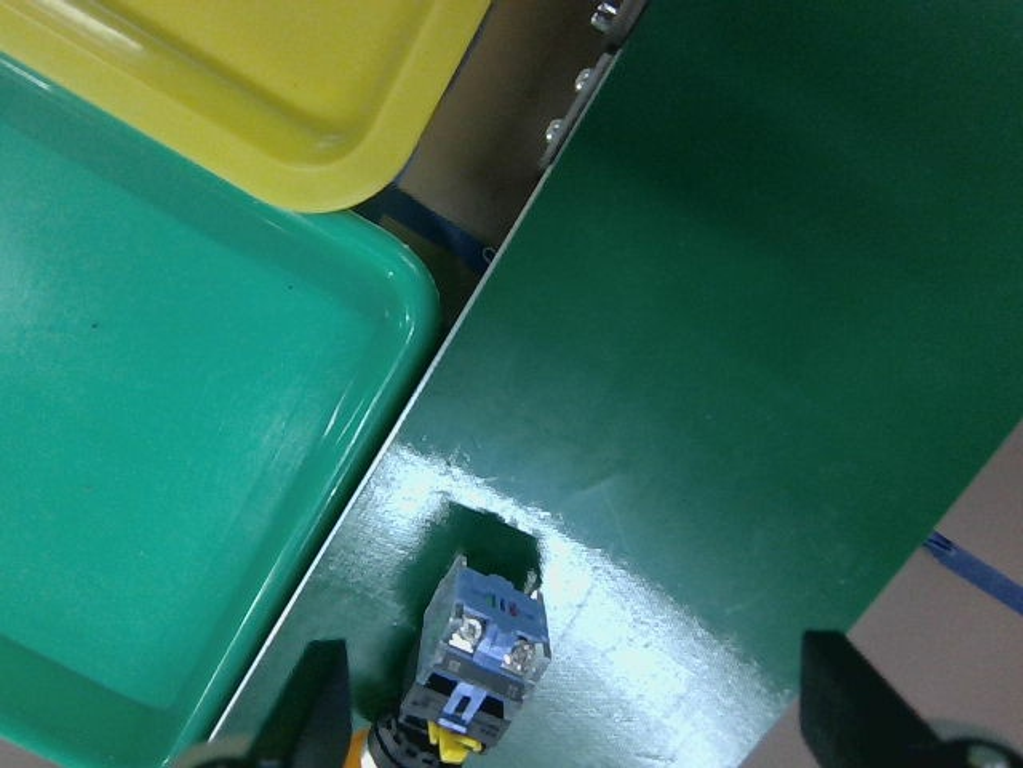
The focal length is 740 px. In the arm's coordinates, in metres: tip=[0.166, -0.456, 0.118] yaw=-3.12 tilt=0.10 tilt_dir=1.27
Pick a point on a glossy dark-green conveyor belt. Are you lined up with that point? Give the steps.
Glossy dark-green conveyor belt: pixel (729, 368)
Going straight down, the gripper lands at: (561, 537)
Offset right in the image: about 0.047 m
Offset up in the image: about 0.050 m
Image right, in the arm's axes = (cos(yaw), sin(yaw)) = (cos(-3.12), sin(-3.12)) = (-1.000, -0.022)
Image up, in the arm's axes = (-sin(yaw), cos(yaw)) = (0.022, -1.000)
Move = offset right * image right + offset up * image up = 0.047 * (-1.000, -0.022) + 0.050 * (0.022, -1.000) = (-0.046, -0.051) m
New position = tip + move = (0.166, -0.456) + (-0.046, -0.051) = (0.120, -0.507) m
Length of the move = sqrt((-0.046)^2 + (-0.051)^2) = 0.069 m
Lined up (within 0.02 m)? 0.069 >= 0.02, so no
